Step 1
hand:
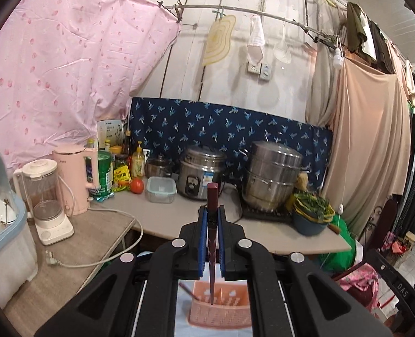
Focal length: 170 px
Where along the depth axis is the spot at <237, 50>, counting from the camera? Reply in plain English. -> The depth is 99.0 centimeters.
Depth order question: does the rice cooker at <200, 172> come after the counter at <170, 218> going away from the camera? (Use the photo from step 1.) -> yes
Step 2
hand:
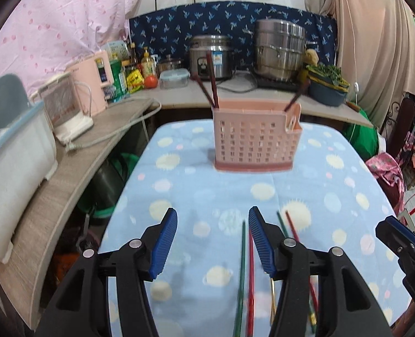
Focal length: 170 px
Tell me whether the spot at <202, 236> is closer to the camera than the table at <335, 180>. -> yes
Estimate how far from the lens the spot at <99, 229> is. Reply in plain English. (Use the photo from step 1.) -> About 46.7 centimeters.
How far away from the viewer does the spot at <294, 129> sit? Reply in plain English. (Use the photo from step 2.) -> Estimated at 33.3 centimeters.
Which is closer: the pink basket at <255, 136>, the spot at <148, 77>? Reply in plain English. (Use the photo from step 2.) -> That would be the pink basket at <255, 136>.
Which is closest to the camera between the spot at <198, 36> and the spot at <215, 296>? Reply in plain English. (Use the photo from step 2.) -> The spot at <215, 296> is nearer.
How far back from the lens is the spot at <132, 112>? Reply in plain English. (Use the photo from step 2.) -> Maybe 50.4 centimeters.
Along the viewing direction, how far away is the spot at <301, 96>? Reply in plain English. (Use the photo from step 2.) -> Depth: 68.4 centimeters.
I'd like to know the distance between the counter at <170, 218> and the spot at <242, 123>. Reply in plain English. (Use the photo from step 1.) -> Close to 71.1 centimeters.
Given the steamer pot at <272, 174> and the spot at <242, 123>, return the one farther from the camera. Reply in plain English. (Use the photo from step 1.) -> The spot at <242, 123> is further away.
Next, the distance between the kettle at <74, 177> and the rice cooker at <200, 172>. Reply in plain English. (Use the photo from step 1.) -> About 56.8 centimeters.
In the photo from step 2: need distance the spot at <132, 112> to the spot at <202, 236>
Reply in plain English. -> It's about 45.2 centimeters.
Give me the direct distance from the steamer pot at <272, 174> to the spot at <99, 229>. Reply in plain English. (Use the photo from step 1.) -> Around 73.5 centimeters.
